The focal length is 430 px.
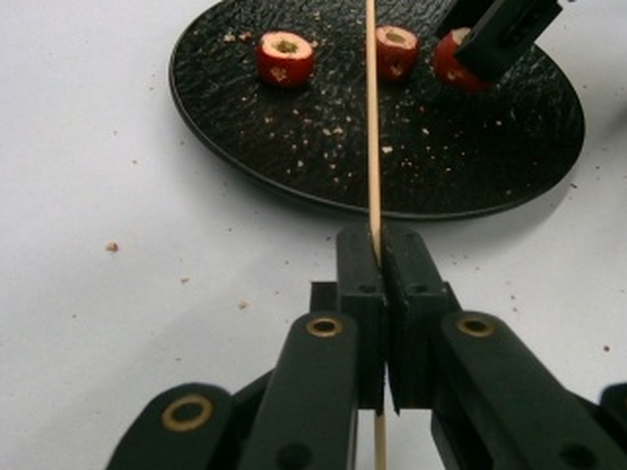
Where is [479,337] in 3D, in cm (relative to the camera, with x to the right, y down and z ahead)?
(2.6, 1.6, 6.6)

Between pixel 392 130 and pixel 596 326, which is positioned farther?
pixel 392 130

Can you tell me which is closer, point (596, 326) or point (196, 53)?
point (596, 326)

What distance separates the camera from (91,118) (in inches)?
8.29

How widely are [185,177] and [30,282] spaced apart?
0.233 feet

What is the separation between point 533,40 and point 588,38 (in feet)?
0.608

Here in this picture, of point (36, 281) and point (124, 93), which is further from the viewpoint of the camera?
point (124, 93)

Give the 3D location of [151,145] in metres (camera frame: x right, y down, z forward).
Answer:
(-0.075, -0.042, 0.201)

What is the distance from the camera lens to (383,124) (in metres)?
0.210

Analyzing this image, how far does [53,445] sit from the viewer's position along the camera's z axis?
0.123 metres

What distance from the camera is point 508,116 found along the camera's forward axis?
0.217 metres

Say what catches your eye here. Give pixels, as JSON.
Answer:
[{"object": "skewer", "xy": [371, 118]}]

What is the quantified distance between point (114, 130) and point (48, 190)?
0.044 meters

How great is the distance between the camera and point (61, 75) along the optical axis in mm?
230

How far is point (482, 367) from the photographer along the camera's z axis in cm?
6.0

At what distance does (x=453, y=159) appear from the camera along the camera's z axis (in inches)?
7.62

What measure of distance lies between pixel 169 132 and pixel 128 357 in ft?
0.370

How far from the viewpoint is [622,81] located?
27.3cm
